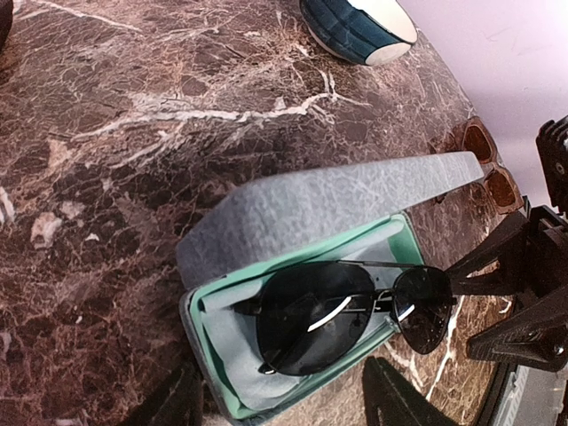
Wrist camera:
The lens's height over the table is 14 cm.
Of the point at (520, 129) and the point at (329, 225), the point at (329, 225) is higher.
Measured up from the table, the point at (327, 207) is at 9 cm.
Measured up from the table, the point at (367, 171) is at 9 cm.
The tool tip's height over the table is 4 cm.
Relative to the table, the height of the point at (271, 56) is 0 cm.
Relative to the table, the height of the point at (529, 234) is 8 cm.
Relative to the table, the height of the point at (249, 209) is 8 cm.
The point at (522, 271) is 7 cm above the table.
